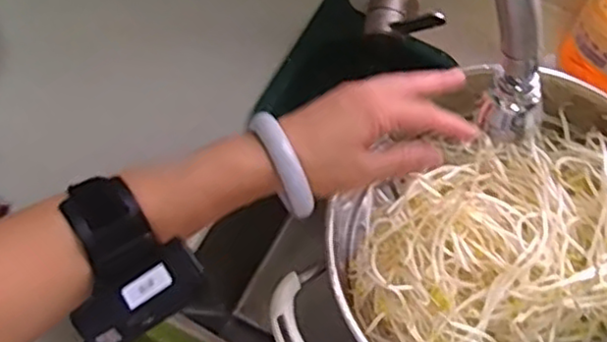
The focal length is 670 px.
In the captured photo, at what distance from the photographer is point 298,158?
436mm

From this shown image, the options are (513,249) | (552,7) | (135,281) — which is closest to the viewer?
(135,281)

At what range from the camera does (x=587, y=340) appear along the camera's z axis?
0.527 m

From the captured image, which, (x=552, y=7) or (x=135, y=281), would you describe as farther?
(x=552, y=7)

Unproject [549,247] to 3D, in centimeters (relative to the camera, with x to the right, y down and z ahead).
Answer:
(19.6, 6.1, 51.8)

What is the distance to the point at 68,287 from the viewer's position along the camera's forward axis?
39.9cm

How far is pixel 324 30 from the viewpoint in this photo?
0.718 m

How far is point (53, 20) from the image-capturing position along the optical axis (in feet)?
2.573

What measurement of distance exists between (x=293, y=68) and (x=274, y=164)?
29.3 cm

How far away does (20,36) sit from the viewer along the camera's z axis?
0.779 metres

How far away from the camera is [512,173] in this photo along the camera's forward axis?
0.576 m

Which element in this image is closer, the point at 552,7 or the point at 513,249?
the point at 513,249

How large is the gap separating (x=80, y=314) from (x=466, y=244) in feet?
0.932

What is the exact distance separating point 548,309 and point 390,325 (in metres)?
0.131

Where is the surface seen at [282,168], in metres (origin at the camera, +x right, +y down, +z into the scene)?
(-0.011, -0.002, 0.436)

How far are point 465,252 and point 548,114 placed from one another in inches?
6.25

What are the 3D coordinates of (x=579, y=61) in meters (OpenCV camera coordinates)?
(0.284, -0.112, 0.652)

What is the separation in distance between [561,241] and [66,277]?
0.356 meters

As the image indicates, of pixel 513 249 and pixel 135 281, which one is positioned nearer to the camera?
pixel 135 281

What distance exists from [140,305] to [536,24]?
0.859 feet

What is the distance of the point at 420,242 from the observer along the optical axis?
0.528 m

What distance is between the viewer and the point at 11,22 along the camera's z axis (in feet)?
2.568

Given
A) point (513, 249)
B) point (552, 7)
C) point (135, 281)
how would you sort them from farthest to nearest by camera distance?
point (552, 7)
point (513, 249)
point (135, 281)
